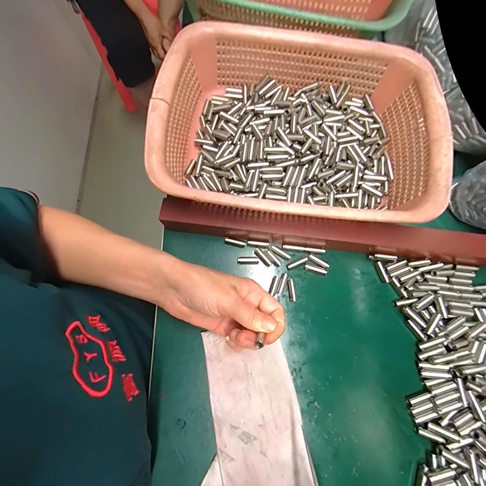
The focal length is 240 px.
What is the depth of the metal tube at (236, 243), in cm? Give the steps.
Opposite edges: (224, 240), (246, 245)
Real span ≈ 2.6 cm
Span in the image = √((246 − 224)² + (245 − 240)²) = 23 px
Depth = focal length × real span / span in the image = 240 × 2.6 / 23 = 27.1 cm
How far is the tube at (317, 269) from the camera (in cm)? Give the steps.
Opposite edges: (304, 266), (327, 273)
Real span ≈ 2.7 cm
Span in the image = √((327 − 304)² + (273 − 266)²) = 24 px
Depth = focal length × real span / span in the image = 240 × 2.7 / 24 = 27.0 cm
